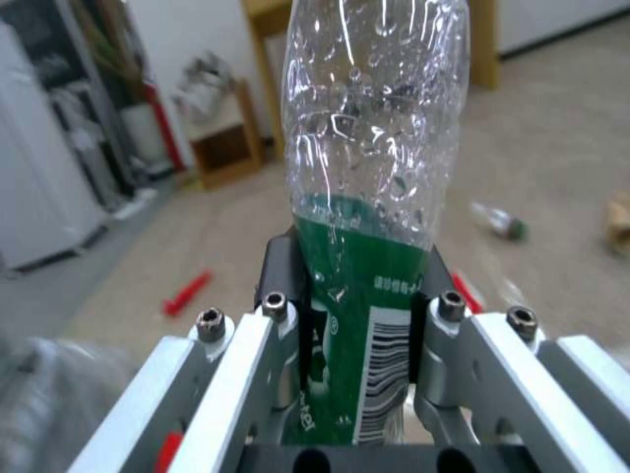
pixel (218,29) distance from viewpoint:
229.2 cm.
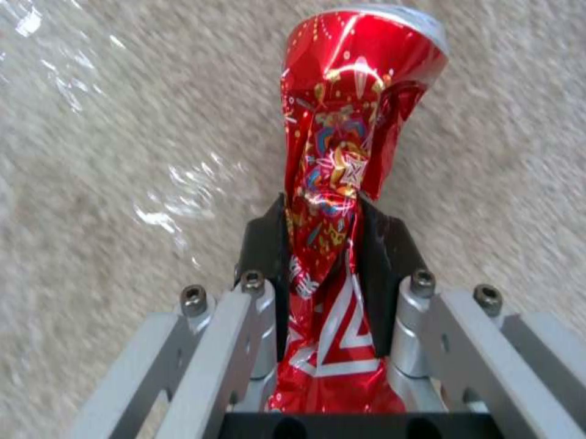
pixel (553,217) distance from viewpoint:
16.7 cm.
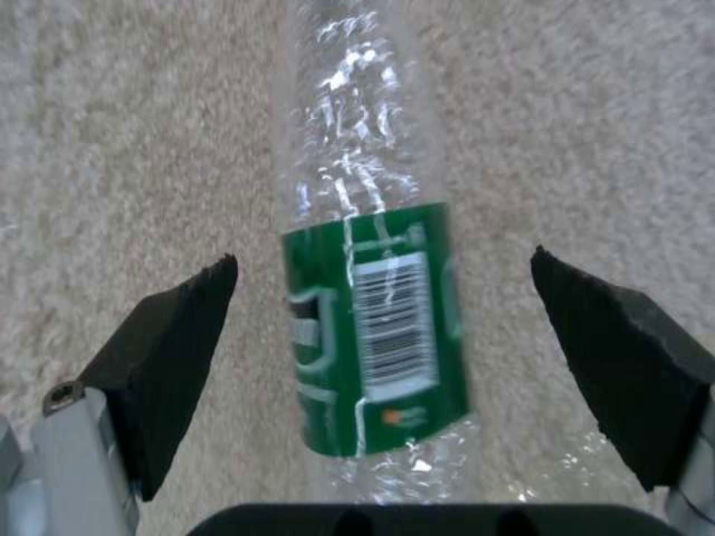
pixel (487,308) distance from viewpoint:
17.5 cm.
